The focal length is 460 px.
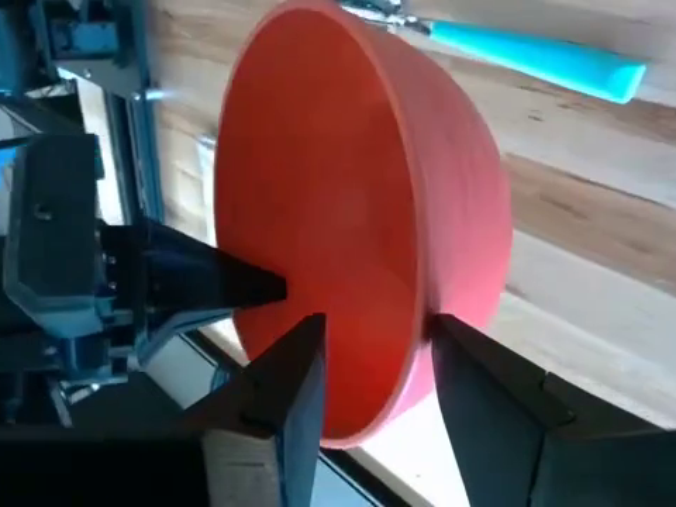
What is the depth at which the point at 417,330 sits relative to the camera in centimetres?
10.6

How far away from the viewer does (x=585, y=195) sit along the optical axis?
0.244 meters

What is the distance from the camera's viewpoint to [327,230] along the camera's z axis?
0.723 feet

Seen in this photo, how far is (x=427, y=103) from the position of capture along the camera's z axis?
119mm

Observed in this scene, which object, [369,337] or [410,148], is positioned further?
[369,337]

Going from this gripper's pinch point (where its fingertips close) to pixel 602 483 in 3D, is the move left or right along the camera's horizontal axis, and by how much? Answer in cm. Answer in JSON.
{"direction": "right", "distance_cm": 1.7}

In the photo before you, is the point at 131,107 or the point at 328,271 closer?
the point at 328,271

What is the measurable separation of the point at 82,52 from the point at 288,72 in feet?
1.195

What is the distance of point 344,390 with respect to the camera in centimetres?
17.2

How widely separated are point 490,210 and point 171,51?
16.67 inches

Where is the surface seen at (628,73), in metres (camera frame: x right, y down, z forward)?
(0.131, -0.081, 0.201)

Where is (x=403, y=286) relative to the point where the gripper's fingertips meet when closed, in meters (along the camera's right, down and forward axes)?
(0.016, -0.006, 0.088)

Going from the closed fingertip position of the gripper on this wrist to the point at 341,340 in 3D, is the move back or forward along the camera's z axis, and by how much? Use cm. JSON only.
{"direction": "forward", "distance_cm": 9.0}

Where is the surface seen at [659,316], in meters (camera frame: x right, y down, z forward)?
(0.173, 0.034, 0.240)

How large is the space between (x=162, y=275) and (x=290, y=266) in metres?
0.060

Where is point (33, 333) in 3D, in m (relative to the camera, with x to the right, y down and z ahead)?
(-0.117, 0.031, 0.175)

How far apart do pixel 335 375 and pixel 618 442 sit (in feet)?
0.470

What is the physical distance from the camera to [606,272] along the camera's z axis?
0.250 meters

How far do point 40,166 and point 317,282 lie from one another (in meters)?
0.123

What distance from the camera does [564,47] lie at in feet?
0.720

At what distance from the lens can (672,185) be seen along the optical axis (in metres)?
0.216

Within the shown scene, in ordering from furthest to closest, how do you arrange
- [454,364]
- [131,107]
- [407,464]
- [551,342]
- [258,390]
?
[131,107]
[407,464]
[551,342]
[454,364]
[258,390]

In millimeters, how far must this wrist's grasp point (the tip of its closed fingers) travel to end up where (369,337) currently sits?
86

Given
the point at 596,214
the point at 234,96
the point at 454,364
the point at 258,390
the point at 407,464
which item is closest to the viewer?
the point at 258,390

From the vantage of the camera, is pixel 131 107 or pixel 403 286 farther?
pixel 131 107

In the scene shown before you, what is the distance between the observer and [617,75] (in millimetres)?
204

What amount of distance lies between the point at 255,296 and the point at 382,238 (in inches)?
2.55
